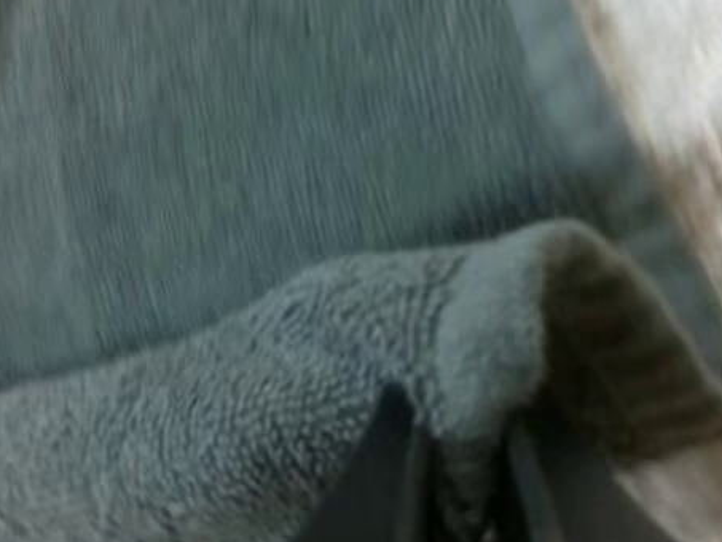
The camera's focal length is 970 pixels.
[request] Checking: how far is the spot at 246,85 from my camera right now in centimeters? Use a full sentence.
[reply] The camera's distance to the spot at 246,85 comes out to 15.4 cm.
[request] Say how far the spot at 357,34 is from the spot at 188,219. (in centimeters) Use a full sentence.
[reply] The straight-line distance between the spot at 357,34 and the spot at 188,219 is 4.3 cm.
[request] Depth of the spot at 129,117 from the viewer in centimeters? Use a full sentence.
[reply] Judging by eye, the spot at 129,117 is 16.9 cm from the camera.
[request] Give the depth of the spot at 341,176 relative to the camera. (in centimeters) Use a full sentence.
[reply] In this image, the depth of the spot at 341,176 is roughly 14.5 cm.
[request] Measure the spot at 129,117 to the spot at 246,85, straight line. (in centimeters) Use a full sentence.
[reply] Between the spot at 129,117 and the spot at 246,85, the distance is 2.7 cm.
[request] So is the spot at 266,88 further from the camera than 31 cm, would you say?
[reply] no
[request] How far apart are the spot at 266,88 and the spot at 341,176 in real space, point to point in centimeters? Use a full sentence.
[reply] The straight-line distance between the spot at 266,88 and the spot at 341,176 is 2.0 cm.
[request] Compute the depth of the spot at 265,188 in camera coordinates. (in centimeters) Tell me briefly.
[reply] The depth of the spot at 265,188 is 15.3 cm.
